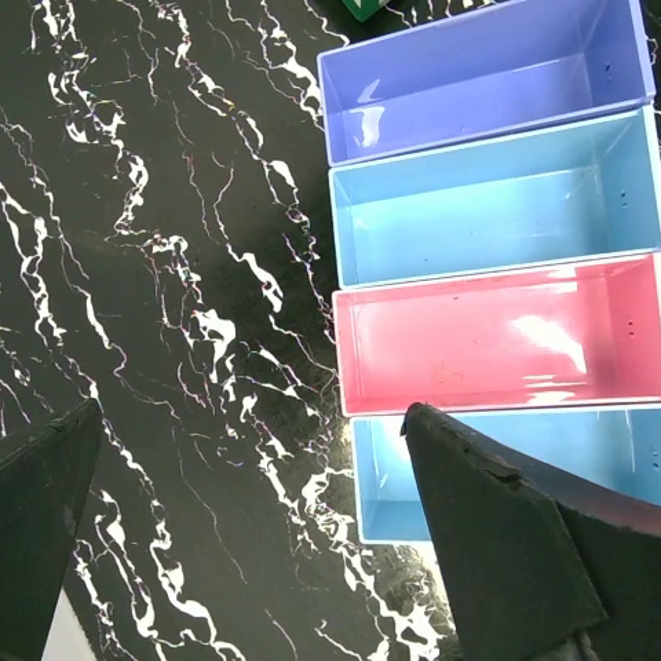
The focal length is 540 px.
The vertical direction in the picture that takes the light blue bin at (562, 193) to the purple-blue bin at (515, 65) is up.
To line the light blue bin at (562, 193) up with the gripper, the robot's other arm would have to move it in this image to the left.
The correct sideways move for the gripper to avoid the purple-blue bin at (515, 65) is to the left.
